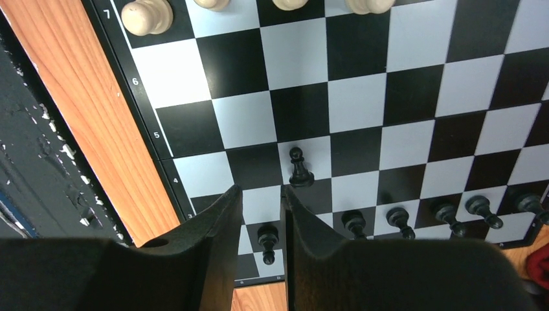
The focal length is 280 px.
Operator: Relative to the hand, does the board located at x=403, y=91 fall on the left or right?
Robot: right
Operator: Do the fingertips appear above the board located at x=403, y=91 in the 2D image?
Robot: no
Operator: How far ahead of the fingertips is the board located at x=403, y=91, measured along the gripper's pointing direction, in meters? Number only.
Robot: 0.045
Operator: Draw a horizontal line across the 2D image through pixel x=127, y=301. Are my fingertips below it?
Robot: no
